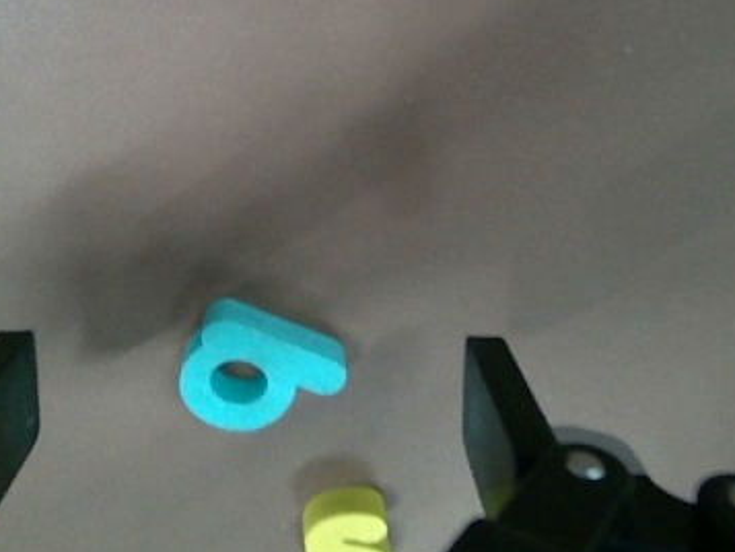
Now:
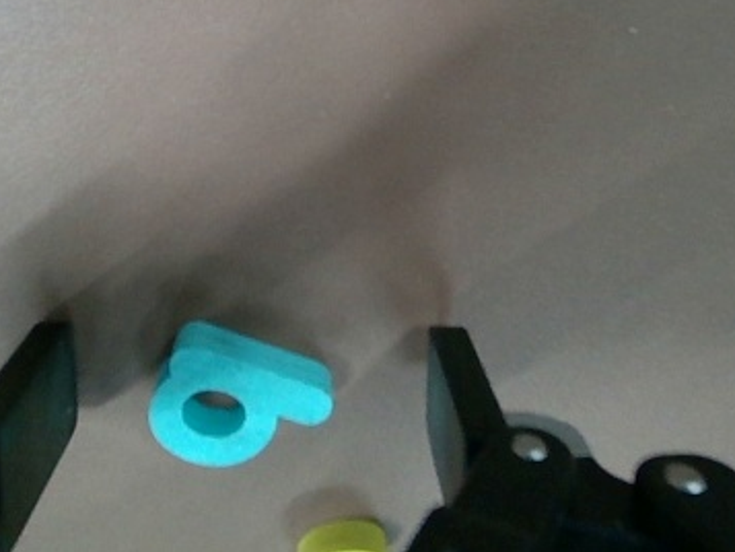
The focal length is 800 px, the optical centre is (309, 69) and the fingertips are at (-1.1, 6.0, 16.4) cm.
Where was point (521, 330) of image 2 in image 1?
[519, 313]
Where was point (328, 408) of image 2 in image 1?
[342, 380]
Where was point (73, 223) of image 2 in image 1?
[86, 204]
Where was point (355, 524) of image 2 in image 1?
[357, 490]
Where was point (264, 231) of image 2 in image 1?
[280, 214]
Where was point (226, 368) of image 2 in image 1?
[251, 341]
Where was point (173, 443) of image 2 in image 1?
[201, 409]
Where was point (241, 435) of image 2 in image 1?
[263, 403]
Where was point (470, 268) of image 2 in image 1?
[474, 256]
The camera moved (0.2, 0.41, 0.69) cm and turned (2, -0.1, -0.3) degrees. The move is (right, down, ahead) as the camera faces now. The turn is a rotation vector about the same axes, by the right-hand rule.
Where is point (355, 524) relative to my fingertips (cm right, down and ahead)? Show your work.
In image 1: (357, 490)
Lens distortion: small
With the camera's turn undone = (357, 490) rotated by (-2, 0.1, 0.3) degrees = (357, 527)
Shift in y = 527 - 524 = 3 px, too small to triangulate
Depth by eye ≈ 16.5 cm
Right of the camera = (x - centre x) × depth / focal length = (355 - 309) × 16.5 / 800 = 0.9 cm
Down from the camera = (y - centre y) × depth / focal length = (524 - 69) × 16.5 / 800 = 9.4 cm
From the fingertips = (right, down, depth) - fingertips = (0.9, 9.4, 16.5) - (-1.1, 6.0, 16.4) = (2.0, 3.4, 0.1) cm
Would the fingertips close on that exact spot? no
